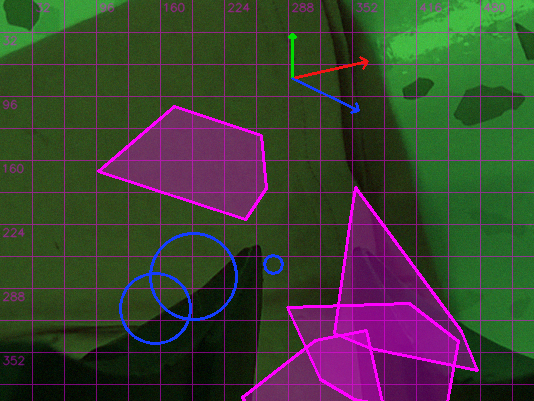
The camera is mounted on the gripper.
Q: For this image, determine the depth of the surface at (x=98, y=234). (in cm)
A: around 24.1 cm
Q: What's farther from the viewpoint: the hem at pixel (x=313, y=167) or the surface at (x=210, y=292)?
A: the hem at pixel (x=313, y=167)
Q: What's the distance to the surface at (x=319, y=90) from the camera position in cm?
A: around 17.0 cm
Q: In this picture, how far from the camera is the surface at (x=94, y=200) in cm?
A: around 23.7 cm
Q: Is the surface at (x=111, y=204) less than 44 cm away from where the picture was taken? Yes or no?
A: yes
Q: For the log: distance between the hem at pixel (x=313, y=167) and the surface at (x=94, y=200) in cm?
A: around 11.1 cm
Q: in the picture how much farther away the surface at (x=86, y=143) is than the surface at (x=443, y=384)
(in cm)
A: around 18.1 cm
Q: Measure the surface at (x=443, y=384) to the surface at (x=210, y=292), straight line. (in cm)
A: around 6.5 cm
